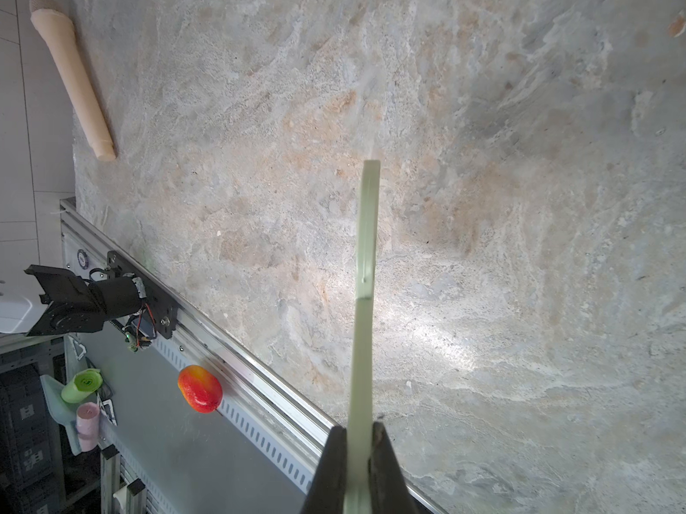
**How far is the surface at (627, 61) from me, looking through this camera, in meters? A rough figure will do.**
Depth: 0.19 meters.

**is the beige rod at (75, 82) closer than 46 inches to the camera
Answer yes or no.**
Yes

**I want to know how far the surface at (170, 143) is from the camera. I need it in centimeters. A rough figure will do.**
Its depth is about 43 centimeters.

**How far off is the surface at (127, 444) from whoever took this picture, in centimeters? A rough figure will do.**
67 centimeters from the camera.

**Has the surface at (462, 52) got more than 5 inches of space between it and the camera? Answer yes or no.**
Yes

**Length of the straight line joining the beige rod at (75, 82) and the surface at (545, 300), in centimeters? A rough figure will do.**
It comes to 71 centimeters.

